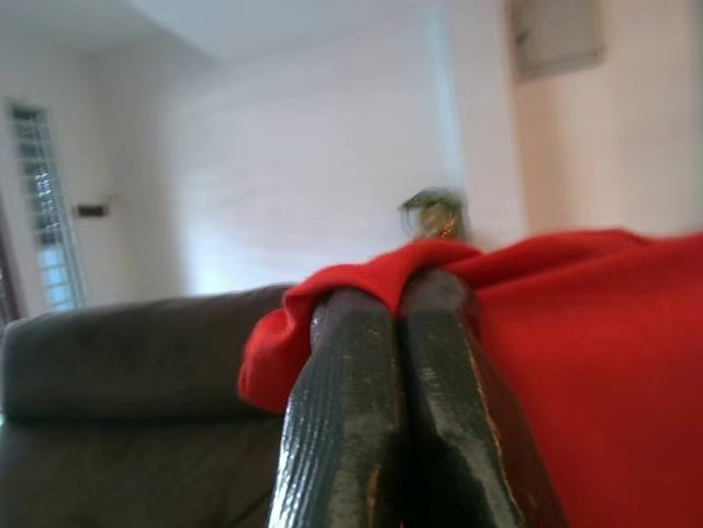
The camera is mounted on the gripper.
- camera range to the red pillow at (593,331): 9.4 centimetres
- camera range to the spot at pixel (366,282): 8.4 centimetres
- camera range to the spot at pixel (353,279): 8.6 centimetres
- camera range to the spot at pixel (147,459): 80.1 centimetres
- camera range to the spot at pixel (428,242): 11.0 centimetres
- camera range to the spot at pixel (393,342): 6.7 centimetres
